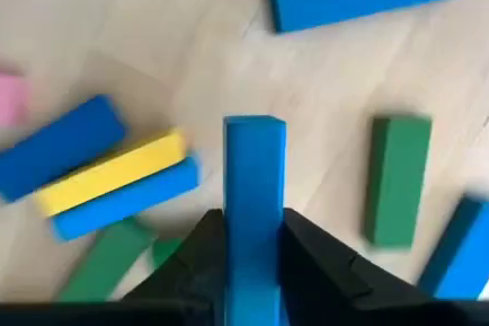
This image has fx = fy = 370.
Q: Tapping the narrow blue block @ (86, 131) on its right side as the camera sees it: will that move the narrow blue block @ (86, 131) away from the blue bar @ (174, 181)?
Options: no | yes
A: yes
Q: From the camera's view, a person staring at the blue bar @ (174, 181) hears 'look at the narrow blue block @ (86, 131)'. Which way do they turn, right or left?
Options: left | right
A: left
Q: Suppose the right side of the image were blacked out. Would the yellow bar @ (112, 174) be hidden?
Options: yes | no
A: no
